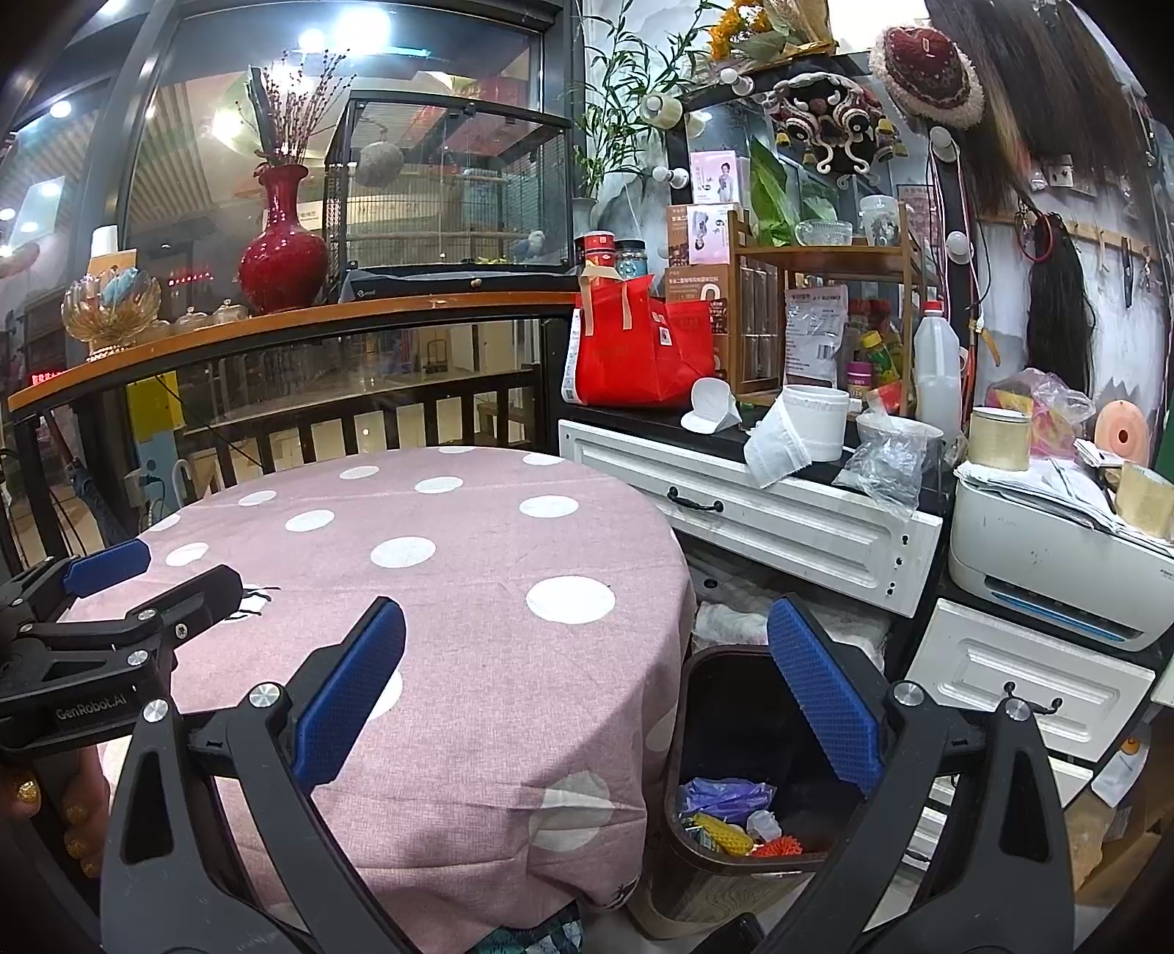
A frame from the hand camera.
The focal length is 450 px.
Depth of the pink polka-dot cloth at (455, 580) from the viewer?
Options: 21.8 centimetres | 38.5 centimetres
38.5 centimetres
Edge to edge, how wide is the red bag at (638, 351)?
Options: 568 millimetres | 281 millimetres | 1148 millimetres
281 millimetres
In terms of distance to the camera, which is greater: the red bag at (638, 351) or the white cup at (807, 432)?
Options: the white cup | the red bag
the red bag
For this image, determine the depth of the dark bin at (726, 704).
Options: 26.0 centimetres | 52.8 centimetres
52.8 centimetres
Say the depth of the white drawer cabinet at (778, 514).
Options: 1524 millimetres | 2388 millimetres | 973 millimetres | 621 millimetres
621 millimetres
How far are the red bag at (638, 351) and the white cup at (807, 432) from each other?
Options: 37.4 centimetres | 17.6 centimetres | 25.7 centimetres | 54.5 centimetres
37.4 centimetres
